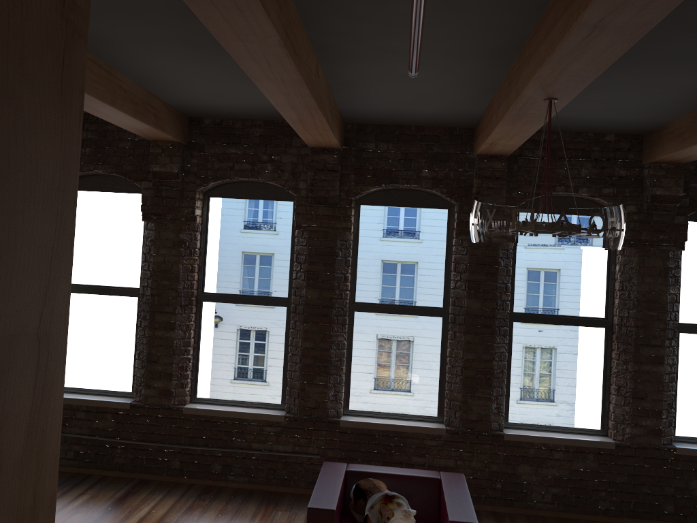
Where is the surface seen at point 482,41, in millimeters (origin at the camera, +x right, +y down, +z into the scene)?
(723, -1031, 3244)

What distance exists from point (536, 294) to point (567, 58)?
3301 millimetres

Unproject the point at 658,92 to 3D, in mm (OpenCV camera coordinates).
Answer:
(2053, -935, 3993)

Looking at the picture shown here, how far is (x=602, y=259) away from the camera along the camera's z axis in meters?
5.52

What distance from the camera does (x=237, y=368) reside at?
575cm

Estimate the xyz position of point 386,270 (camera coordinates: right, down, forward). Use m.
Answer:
(0.36, 0.35, 5.68)

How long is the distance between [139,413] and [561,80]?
4.70 m

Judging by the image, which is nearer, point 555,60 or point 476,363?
point 555,60

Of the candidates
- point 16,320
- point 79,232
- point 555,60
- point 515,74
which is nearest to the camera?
point 16,320

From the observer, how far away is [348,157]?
551cm

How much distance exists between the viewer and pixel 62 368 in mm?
1034

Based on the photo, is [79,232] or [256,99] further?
[79,232]

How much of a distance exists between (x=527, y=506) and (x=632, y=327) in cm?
182

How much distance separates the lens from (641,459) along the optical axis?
5258mm

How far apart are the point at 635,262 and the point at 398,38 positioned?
3.32 metres

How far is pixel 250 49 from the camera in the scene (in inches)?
109

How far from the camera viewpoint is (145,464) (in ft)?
18.5

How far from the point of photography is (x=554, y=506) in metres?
5.30

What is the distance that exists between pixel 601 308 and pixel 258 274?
10.5 feet

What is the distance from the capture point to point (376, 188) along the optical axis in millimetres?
5483

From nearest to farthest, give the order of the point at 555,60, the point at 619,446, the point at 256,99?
the point at 555,60 → the point at 256,99 → the point at 619,446

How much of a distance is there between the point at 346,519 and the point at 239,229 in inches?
110

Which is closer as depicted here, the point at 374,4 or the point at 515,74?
the point at 374,4
